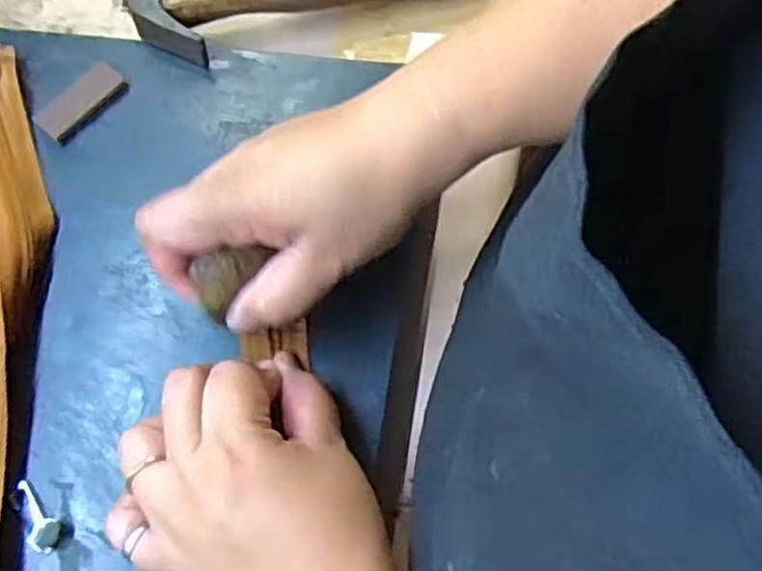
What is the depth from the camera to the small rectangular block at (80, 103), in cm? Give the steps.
Edges: (45, 133), (116, 69)
Actual size across the line of sight ≈ 5.1 cm
Size in the image = √((116 - 45)² + (133 - 69)²) = 96 px
Focal length ≈ 760 px
Depth = focal length × actual size / size in the image = 760 × 5.1 / 96 = 40.4 cm
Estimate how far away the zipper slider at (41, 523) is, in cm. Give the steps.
Edges: (27, 481), (39, 552)
Actual size across the line of sight ≈ 3.2 cm
Size in the image = √((39 - 27)² + (552 - 481)²) = 72 px
Depth = focal length × actual size / size in the image = 760 × 3.2 / 72 = 33.8 cm
